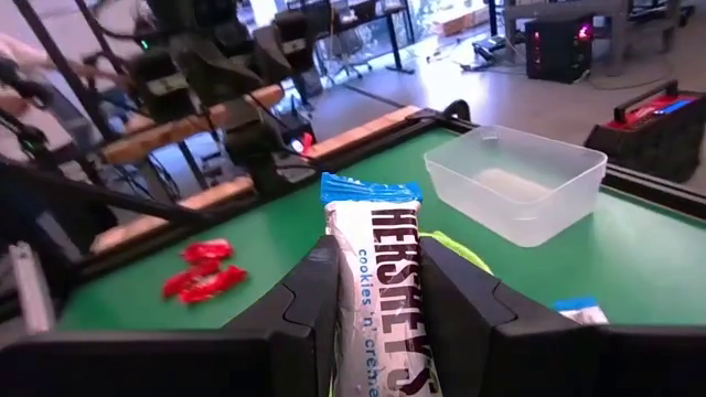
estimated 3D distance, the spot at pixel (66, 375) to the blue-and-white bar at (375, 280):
0.07 m.
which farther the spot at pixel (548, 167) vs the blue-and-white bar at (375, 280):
The spot at pixel (548, 167).
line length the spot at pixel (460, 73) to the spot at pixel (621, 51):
1.50 m.
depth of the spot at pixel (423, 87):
3.81 m.
